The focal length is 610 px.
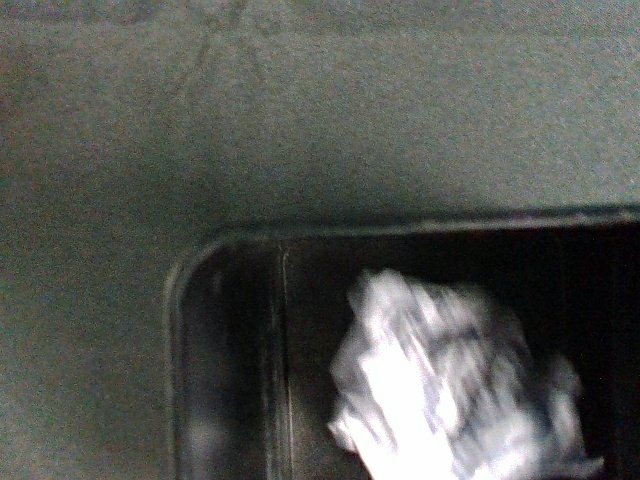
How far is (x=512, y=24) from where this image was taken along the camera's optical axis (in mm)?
199

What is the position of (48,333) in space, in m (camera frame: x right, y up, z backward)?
(-0.091, -0.031, -0.205)

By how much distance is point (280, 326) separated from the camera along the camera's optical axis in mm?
202

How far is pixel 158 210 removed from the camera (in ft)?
0.665

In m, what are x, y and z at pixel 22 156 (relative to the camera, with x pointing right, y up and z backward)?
(-0.099, 0.028, -0.203)

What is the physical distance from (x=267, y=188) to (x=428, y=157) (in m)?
0.054

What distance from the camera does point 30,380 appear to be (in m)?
0.205

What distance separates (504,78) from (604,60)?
33 millimetres

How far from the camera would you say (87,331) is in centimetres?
20.5

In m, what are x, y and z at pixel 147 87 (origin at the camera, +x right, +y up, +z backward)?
(-0.057, 0.051, -0.202)

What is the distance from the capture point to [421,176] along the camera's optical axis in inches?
7.93

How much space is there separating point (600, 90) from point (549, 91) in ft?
0.054

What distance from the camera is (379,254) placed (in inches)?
7.88

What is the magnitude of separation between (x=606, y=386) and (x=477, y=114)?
0.092 m

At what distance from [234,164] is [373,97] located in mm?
51

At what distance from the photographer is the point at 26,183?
203 millimetres

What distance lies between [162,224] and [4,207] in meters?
0.052

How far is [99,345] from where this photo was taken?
0.205 m
